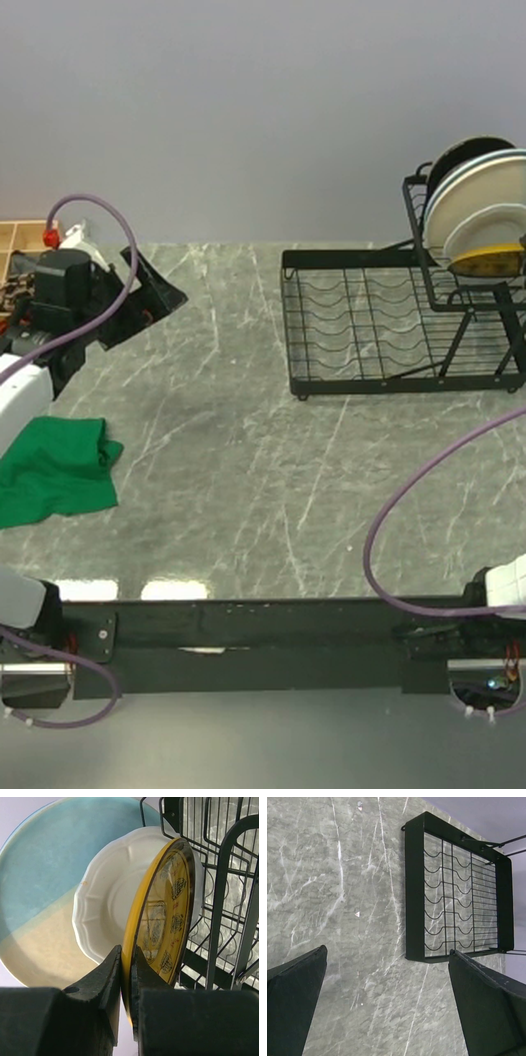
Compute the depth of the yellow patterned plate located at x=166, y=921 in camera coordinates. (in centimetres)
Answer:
19.9 cm
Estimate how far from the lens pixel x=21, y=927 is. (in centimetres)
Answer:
18.0 cm
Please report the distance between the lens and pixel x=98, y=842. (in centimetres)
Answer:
18.2 cm
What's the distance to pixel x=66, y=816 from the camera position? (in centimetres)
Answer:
16.1 cm
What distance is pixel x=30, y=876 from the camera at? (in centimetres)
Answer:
16.6 cm
